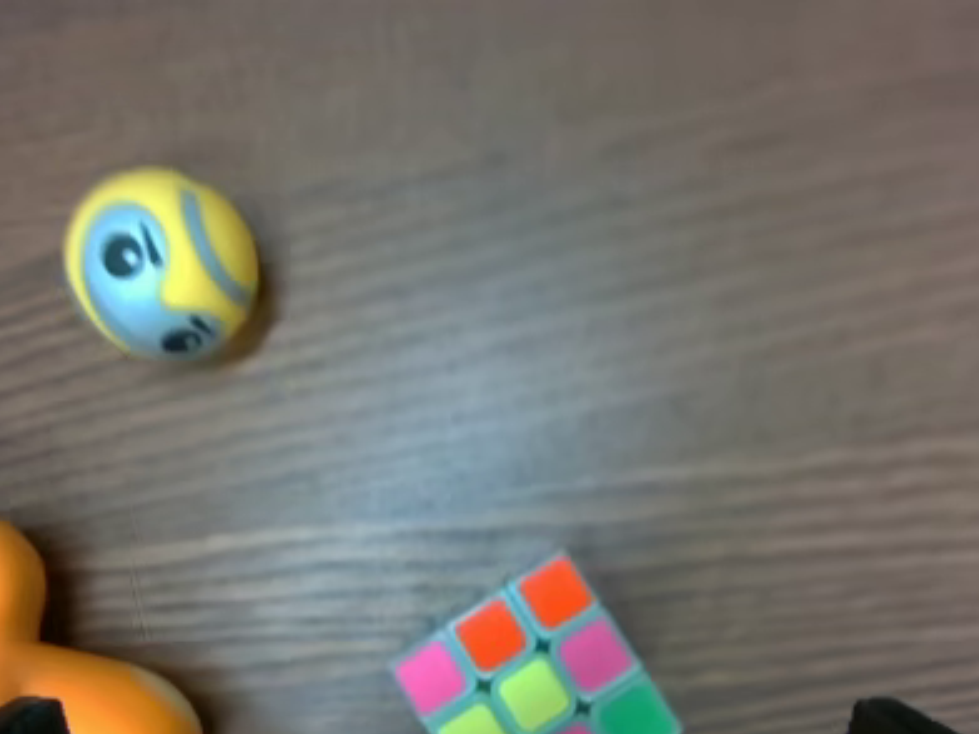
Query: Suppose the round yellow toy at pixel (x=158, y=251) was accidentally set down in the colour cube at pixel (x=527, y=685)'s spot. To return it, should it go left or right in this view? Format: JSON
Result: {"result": "left"}
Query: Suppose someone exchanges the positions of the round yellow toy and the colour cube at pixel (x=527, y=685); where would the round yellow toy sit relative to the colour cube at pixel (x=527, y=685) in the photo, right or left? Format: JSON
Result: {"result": "right"}
